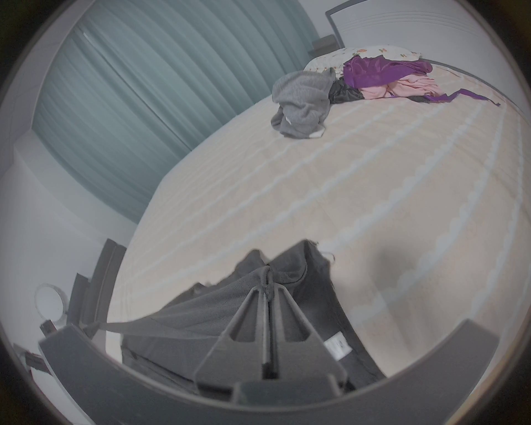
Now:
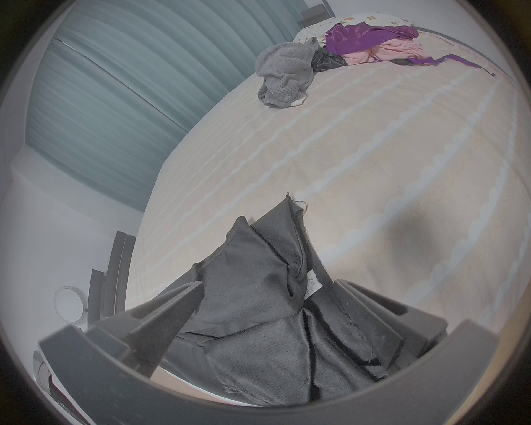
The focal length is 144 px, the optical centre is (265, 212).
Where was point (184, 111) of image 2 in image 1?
[191, 128]
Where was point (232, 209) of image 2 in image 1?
[241, 248]
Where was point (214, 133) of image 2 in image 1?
[221, 155]
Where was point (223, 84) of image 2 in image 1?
[230, 104]
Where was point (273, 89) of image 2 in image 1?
[292, 118]
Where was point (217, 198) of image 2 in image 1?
[223, 231]
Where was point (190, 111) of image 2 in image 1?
[195, 127]
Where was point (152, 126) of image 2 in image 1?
[158, 138]
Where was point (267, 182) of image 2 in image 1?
[285, 222]
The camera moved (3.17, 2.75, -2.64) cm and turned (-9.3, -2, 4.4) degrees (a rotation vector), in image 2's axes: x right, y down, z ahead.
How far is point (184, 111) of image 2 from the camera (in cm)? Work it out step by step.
In image 1: (191, 128)
Lens distortion: too large to triangulate
Estimated depth ≈ 112.3 cm
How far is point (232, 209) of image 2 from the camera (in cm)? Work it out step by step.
In image 1: (241, 248)
Lens distortion: small
With the camera's turn undone = (241, 248) rotated by (9.3, 2, -4.4) degrees = (249, 225)
Disparity in x = 249 − 232 = 17 px
Pixels from centre = 249 − 265 = -16 px
Depth = (focal length × move right − pixels from centre × move ahead) ÷ disparity = (144 × 3.17 − (-16) × (-2.64)) ÷ 17 = (456.48 − 42.24) ÷ 17 = 414.24 ÷ 17 = 24.4 cm
